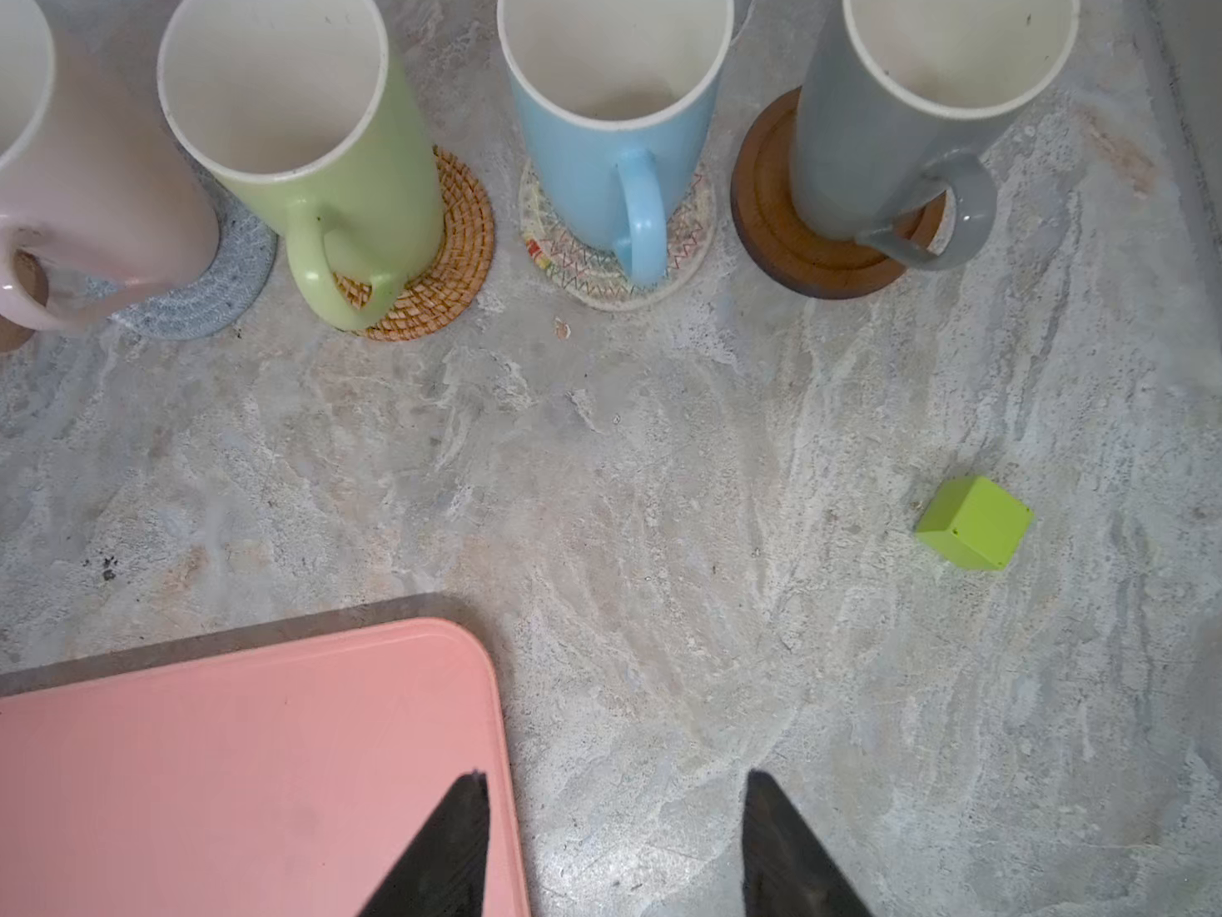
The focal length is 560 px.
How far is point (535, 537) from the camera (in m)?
0.288
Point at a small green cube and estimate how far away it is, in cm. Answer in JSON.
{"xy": [973, 525], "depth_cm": 25.5}
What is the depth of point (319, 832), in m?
0.273
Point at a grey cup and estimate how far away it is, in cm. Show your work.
Pixel: (912, 122)
Opposite edges: (815, 46), (1016, 120)
Size in pixels = √((1016 − 815)² + (120 − 46)²) = 214 px
Real size ≈ 7.5 cm
Distance = focal length × real size / size in pixels = 560 × 7.5 / 214 = 19.6 cm
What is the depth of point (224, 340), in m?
0.304
